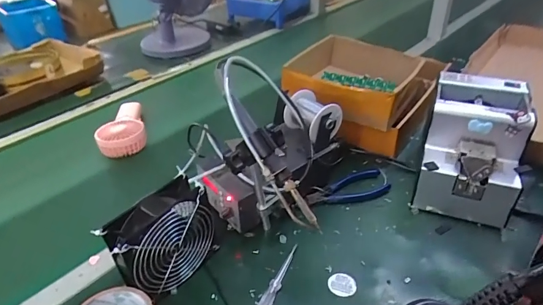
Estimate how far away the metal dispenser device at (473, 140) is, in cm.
56.5
